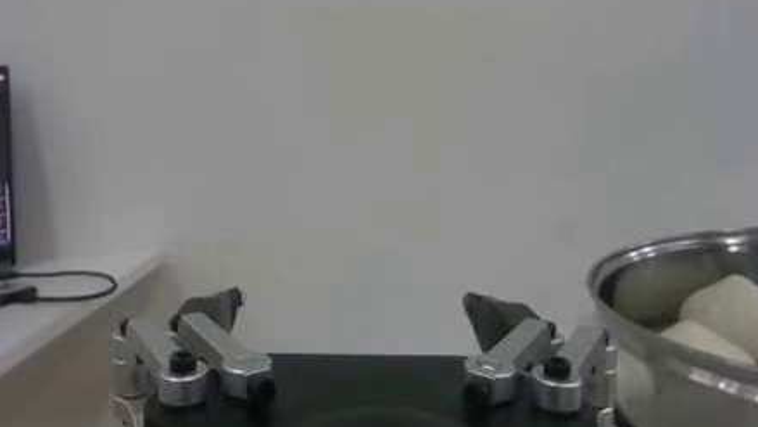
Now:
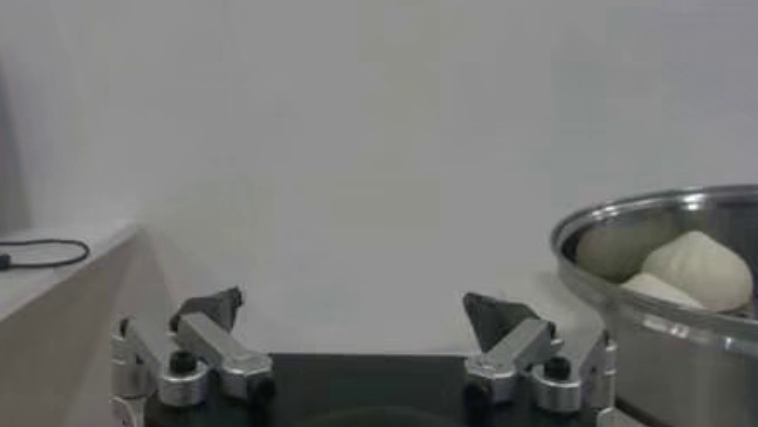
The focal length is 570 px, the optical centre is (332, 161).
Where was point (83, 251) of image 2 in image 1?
[110, 284]
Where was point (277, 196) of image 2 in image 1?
[301, 229]
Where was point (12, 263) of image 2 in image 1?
[39, 296]
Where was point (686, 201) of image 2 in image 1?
[727, 243]
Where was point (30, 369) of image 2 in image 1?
[51, 400]
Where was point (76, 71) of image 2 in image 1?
[105, 103]
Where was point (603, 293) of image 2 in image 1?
[644, 342]
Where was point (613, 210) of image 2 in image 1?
[650, 250]
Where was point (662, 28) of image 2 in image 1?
[693, 64]
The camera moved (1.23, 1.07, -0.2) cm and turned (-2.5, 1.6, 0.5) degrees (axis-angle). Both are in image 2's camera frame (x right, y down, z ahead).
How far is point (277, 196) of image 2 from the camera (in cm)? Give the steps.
In image 1: (301, 229)
Lens distortion: small
Corrected for the turn = (301, 229) rotated by (2.5, -1.6, -0.5) degrees = (286, 204)
Shift in x = 286 - 277 = 9 px, too small to triangulate
Depth by eye: about 71.2 cm
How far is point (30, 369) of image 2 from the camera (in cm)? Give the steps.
In image 1: (51, 400)
Lens distortion: small
Corrected for the turn = (51, 400) rotated by (2.5, -1.6, -0.5) degrees = (38, 377)
Shift in x = 38 - 30 = 8 px, too small to triangulate
Depth by eye: about 78.4 cm
